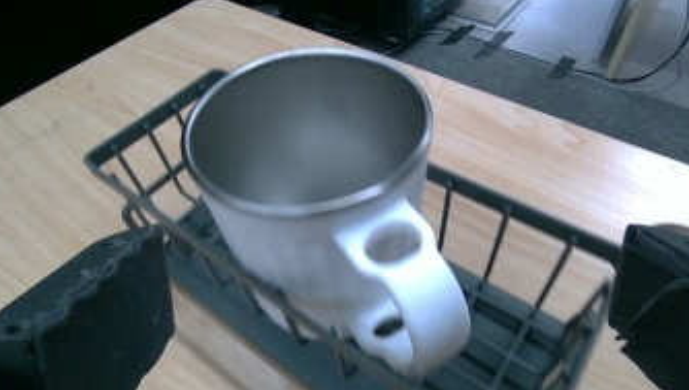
the spot at pixel (287,298) depth value ... 169 millimetres.
farthest of the spot at pixel (640,11) and the spot at pixel (353,60) ... The spot at pixel (640,11).
the spot at pixel (126,69)-to-spot at pixel (642,69) depth gap ... 964 millimetres.
the spot at pixel (227,124) distance to camera ... 181 millimetres.
depth to the mug near (314,184) ... 205 millimetres.
distance camera to the spot at pixel (481,147) ... 349 millimetres.
